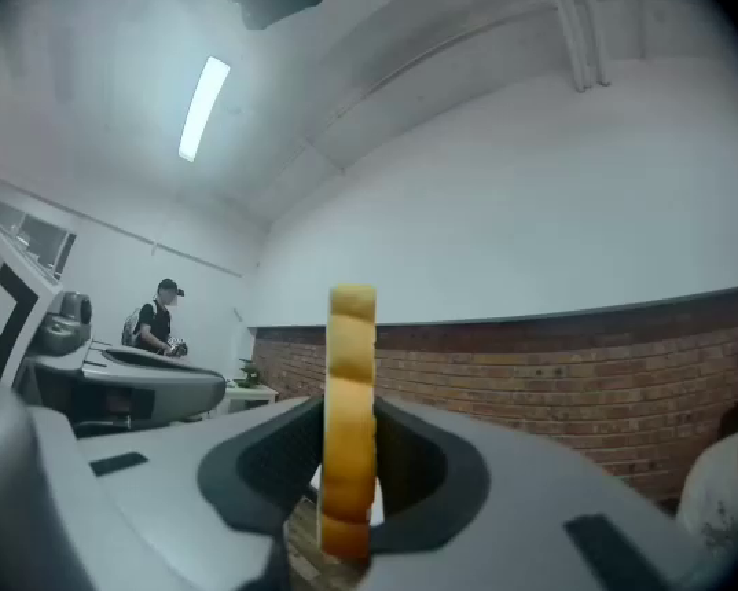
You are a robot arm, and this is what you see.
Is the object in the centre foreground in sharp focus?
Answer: No, it is somewhat blurred.
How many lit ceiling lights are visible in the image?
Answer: One
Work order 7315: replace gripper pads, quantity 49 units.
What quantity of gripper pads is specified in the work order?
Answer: 49 units
How far does the camera sit from the spot at pixel x=221, y=363 (cm)?
Answer: ~221.7 centimetres.
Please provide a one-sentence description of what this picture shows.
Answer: A wide-angle view from a gripper shows a yellow-orange segmented object held upright in the centre, with grey and white equipment, a person in a dark cap, and a white wall above brickwork in the background.
Now find how far the spot at pixel x=191, y=301 is from the point at x=349, y=400. (Unit: cm)
Answer: ~285.7 centimetres.
i need the depth for the point at x=349, y=400
(Unit: cm)
Answer: ~9.4 centimetres.
